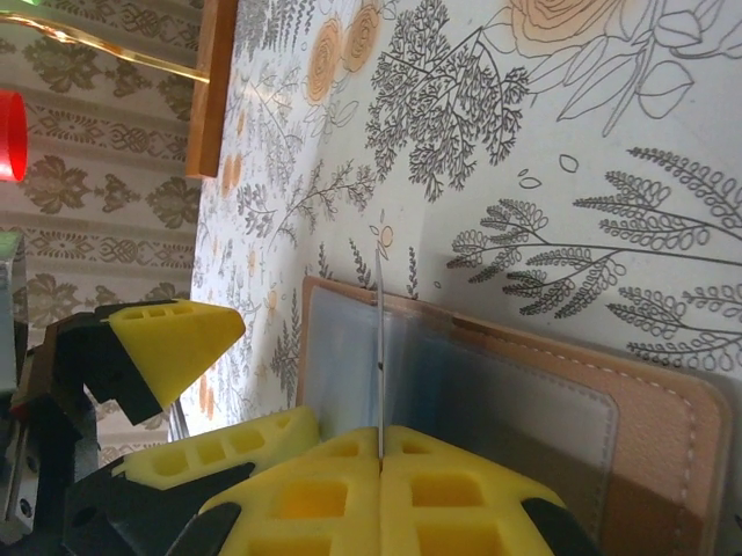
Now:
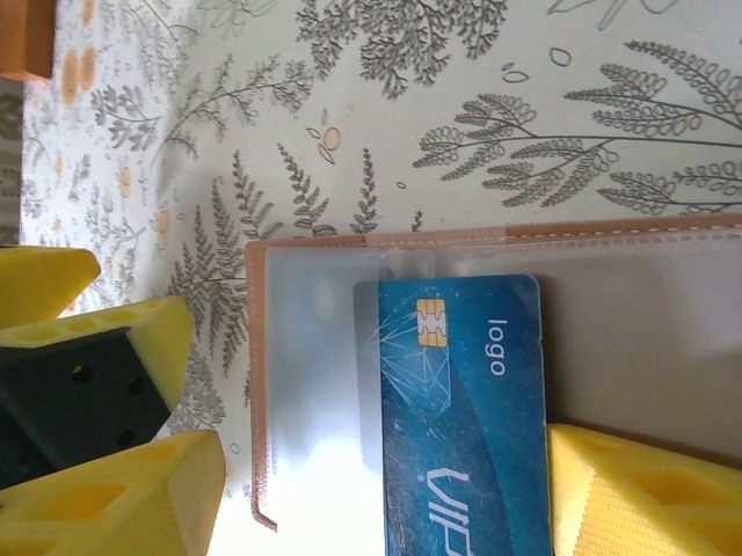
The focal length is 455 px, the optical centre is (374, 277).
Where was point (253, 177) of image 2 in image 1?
[331, 267]
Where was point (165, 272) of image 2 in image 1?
[270, 345]
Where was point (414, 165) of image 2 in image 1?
[447, 265]
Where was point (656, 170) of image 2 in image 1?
[665, 288]
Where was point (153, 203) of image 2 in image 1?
[267, 283]
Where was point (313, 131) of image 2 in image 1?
[374, 228]
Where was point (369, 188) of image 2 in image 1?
[413, 285]
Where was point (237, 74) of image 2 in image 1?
[325, 176]
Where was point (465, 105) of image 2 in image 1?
[488, 210]
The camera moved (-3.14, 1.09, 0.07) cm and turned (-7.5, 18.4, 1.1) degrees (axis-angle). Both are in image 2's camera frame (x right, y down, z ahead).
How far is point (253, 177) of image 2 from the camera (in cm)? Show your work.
In image 1: (331, 267)
Lens distortion: small
Without the rotation = (331, 267) rotated by (7.5, -18.4, -1.1) degrees = (171, 205)
Parallax in x = 171 − 253 = -82 px
Pixels from centre = 171 − 374 = -203 px
Depth = (focal length × move right − pixels from centre × move ahead) ÷ parallax = (455 × (-3.14) − (-203) × 0.07) ÷ (-82) = (-1428.7 − (-14.21)) ÷ (-82) = -1414.49 ÷ (-82) = 17.2 cm
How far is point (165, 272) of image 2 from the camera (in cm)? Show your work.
In image 1: (270, 345)
Lens distortion: small
Without the rotation = (270, 345) rotated by (7.5, -18.4, -1.1) degrees = (101, 293)
Parallax in x = 101 − 165 = -64 px
Pixels from centre = 101 − 374 = -273 px
Depth = (focal length × move right − pixels from centre × move ahead) ÷ parallax = (455 × (-3.14) − (-273) × 0.07) ÷ (-64) = (-1428.7 − (-19.11)) ÷ (-64) = -1409.59 ÷ (-64) = 22.0 cm
